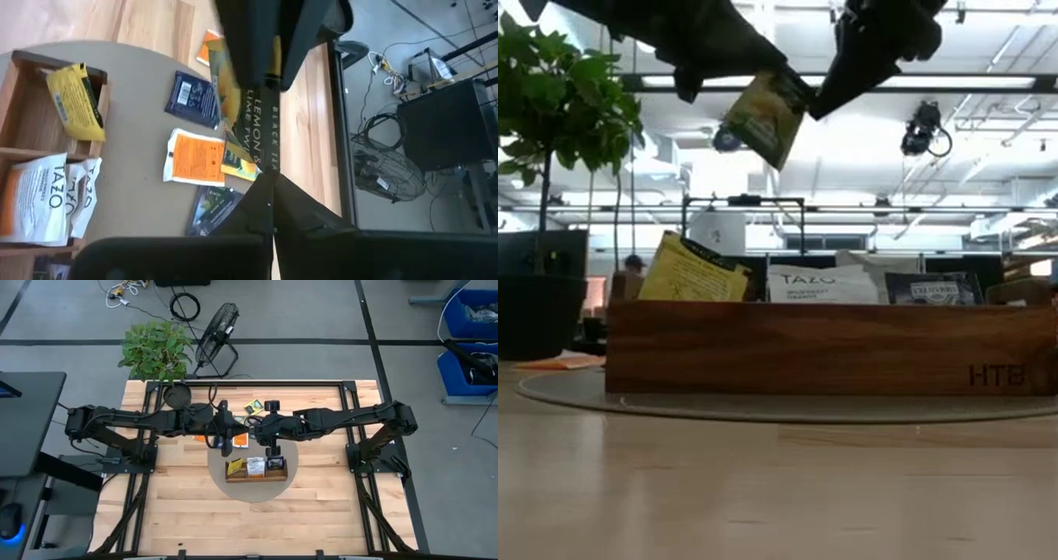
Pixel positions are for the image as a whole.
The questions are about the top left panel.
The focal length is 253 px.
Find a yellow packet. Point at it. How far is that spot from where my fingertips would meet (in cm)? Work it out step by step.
Where the fingertips would meet: pixel (271, 184), depth ≈ 10.9 cm
Yellow packet: pixel (75, 99), depth ≈ 21.6 cm
Forward = object depth - fingertip depth = 21.6 - 10.9 = 10.7 cm
Right of the fingertips ≈ -15.9 cm
Down from the fingertips ≈ -5.5 cm
Straight-line distance = sqrt(forward^2 + right^2 + down^2) = sqrt(10.7^2 + (-15.9)^2 + (-5.5)^2) = 19.9 cm
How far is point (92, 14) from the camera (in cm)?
31.0
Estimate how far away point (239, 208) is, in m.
0.072
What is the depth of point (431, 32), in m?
3.192
